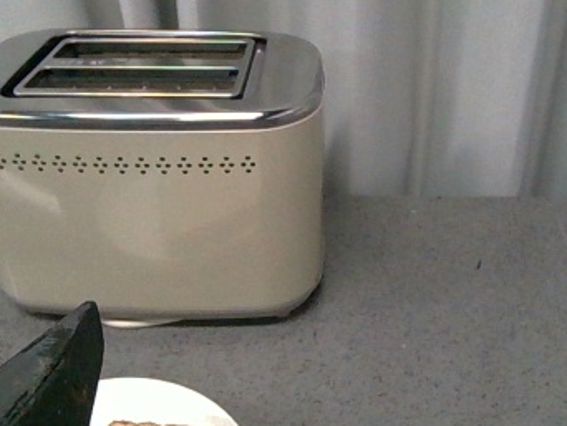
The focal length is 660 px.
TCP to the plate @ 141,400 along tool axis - 21.5 centimeters.
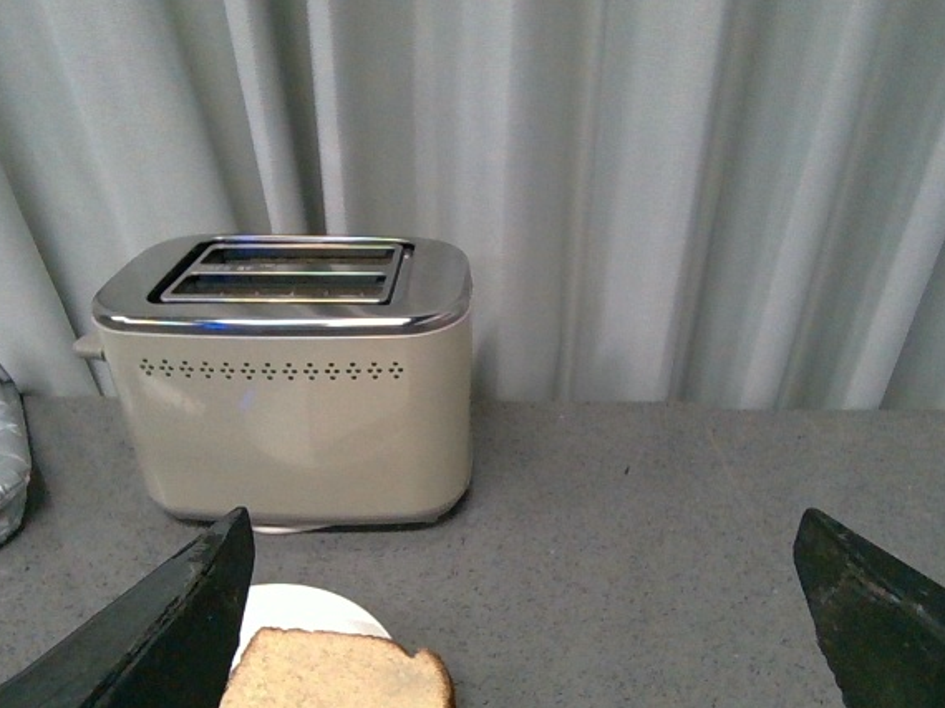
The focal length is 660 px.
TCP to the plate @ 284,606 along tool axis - 21.5 centimeters.
